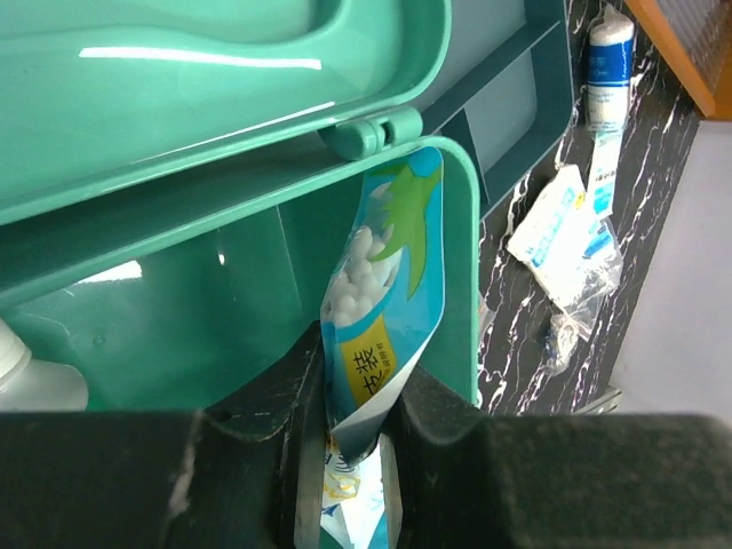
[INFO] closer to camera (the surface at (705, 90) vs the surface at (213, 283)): The surface at (213, 283)
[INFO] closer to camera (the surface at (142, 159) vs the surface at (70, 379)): The surface at (142, 159)
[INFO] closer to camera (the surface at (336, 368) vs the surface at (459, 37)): The surface at (336, 368)
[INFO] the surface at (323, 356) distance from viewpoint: 11.4 cm
